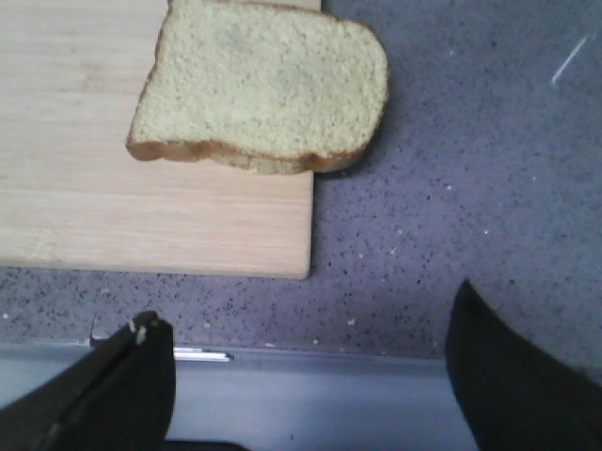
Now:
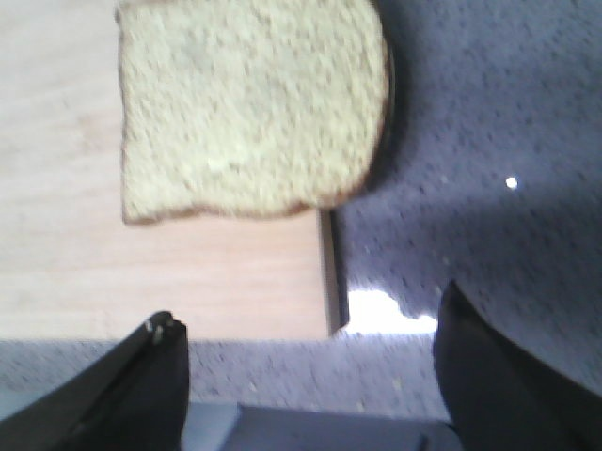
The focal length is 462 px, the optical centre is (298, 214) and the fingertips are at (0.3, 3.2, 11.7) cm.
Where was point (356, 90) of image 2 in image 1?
[365, 92]
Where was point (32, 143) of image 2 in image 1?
[18, 71]
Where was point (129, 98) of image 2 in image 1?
[163, 52]
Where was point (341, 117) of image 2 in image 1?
[352, 105]
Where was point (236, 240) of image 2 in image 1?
[233, 184]
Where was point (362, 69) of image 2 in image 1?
[371, 80]
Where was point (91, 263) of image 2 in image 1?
[55, 185]
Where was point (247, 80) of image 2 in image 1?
[281, 66]
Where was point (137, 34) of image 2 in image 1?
[185, 14]
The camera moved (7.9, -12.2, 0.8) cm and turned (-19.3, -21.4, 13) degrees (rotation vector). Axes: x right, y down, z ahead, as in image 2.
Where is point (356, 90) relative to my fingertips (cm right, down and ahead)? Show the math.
Same point in image 1: (365, 92)
Lens distortion: small
With the camera's turn undone = (365, 92) rotated by (19.3, 21.4, -13) degrees = (531, -174)
Shift in y = -174 - 90 = -264 px
Pixels from centre = -174 - 214 = -388 px
Depth = (focal length * move down - pixels from centre * move ahead) / shift = (462 * (-12.2) - (-388) * 0.8) / (-264) = (-5636.4 - (-310.4)) / (-264) = -5326 / (-264) = 20.2 cm
Right of the camera = (x - centre x) * depth / focal length = (356 - 298) * 20.2 / 462 = 2.5 cm
Down from the camera = (y - centre y) * depth / focal length = (90 - 214) * 20.2 / 462 = -5.4 cm
From the fingertips = (right, down, depth) - fingertips = (2.5, -5.4, 20.2) - (0.3, 3.2, 11.7) = (2.2, -8.6, 8.5) cm
Would the fingertips close on that exact spot? no
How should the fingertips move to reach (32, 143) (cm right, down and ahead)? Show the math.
Same point in image 1: (18, 71)
Lens distortion: small
With the camera's turn undone = (18, 71) rotated by (19.3, 21.4, -13) degrees = (155, -34)
Shift in y = -34 - 143 = -177 px
Pixels from centre = -34 - 214 = -248 px
Depth = (focal length * move down - pixels from centre * move ahead) / shift = (462 * (-12.2) - (-248) * 0.8) / (-177) = (-5636.4 - (-198.4)) / (-177) = -5438 / (-177) = 30.7 cm
Right of the camera ≈ -17.5 cm
Down from the camera ≈ -4.7 cm
From the fingertips = (right, down, depth) - fingertips = (-17.5, -4.7, 30.7) - (0.3, 3.2, 11.7) = (-17.8, -7.9, 19.0) cm
Would the fingertips close on that exact spot? no
